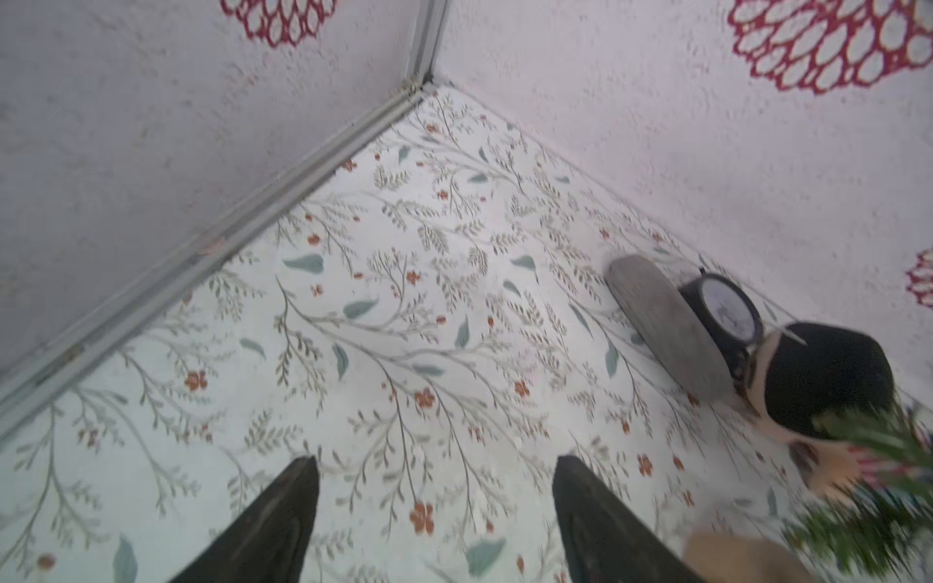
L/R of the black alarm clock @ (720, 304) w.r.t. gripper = Right.
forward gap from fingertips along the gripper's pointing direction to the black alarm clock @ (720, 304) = 10.2 inches.
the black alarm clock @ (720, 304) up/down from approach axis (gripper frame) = 3.7 inches down.
